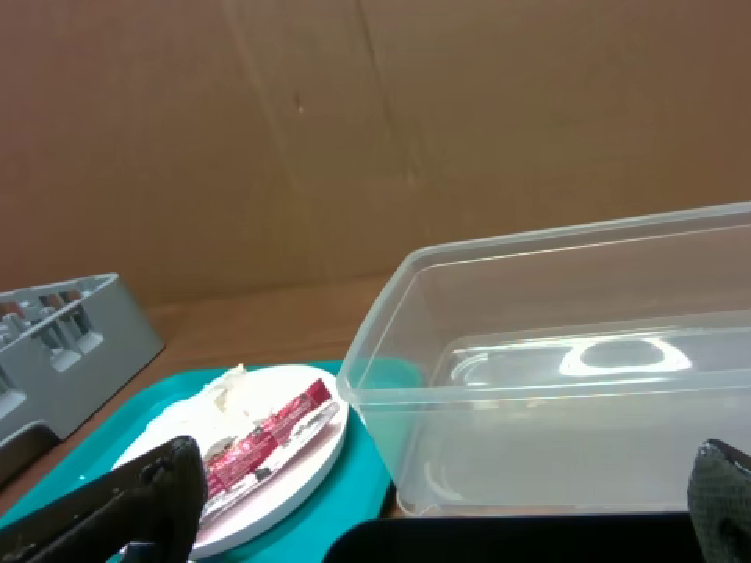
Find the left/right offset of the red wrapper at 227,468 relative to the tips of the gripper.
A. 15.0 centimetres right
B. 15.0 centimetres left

B

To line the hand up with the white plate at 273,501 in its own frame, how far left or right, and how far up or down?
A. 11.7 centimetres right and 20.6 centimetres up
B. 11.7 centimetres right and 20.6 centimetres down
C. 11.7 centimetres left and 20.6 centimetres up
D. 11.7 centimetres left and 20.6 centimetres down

D

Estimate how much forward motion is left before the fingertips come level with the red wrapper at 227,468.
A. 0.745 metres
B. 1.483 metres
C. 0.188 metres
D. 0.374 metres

C

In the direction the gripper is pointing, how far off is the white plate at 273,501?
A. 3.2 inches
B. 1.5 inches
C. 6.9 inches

C

